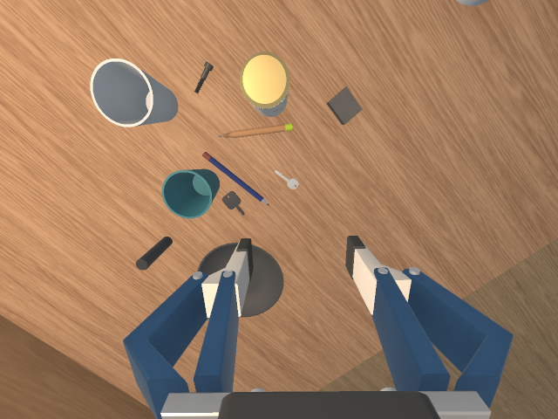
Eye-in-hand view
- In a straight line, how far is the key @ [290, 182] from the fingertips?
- It's 0.258m.
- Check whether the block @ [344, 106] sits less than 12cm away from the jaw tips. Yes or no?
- No.
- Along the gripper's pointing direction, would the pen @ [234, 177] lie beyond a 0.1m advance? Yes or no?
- Yes.
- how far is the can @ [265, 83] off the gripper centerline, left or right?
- Around 0.030m to the left.
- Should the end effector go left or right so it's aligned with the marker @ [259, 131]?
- My answer: left.
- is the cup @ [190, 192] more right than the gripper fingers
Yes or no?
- No.
